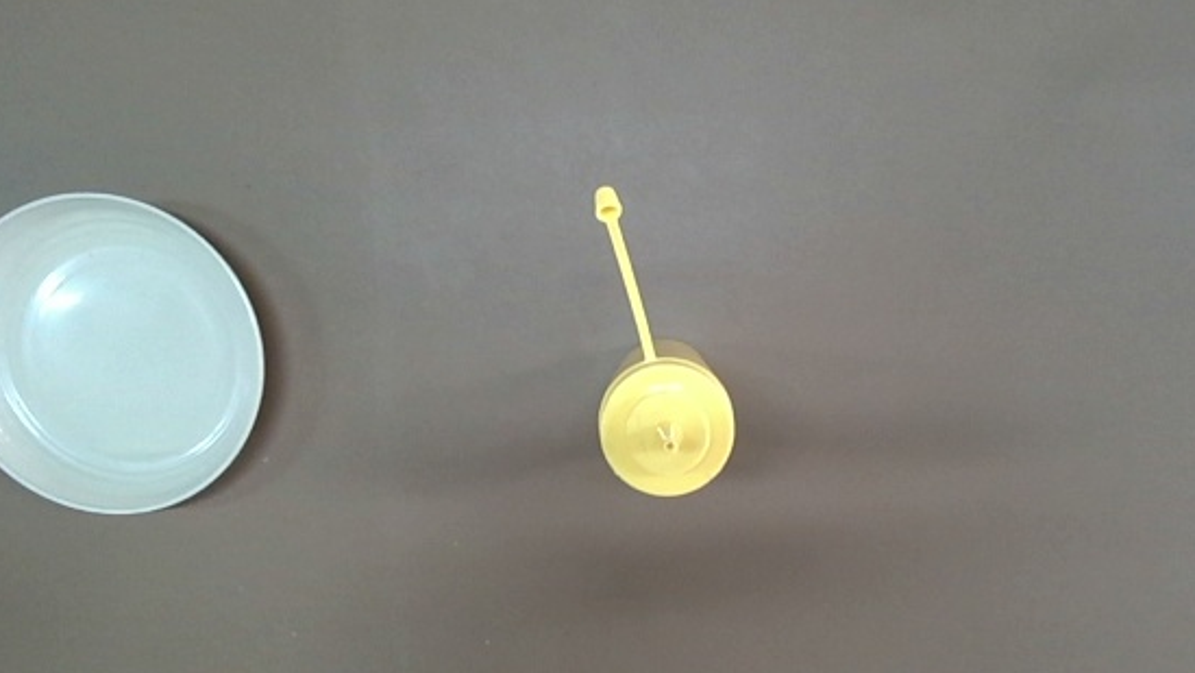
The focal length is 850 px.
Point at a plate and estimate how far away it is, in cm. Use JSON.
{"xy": [109, 373], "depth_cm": 53.5}
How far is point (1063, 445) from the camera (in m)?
0.55
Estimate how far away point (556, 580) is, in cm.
56.2
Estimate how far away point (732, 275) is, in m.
0.53
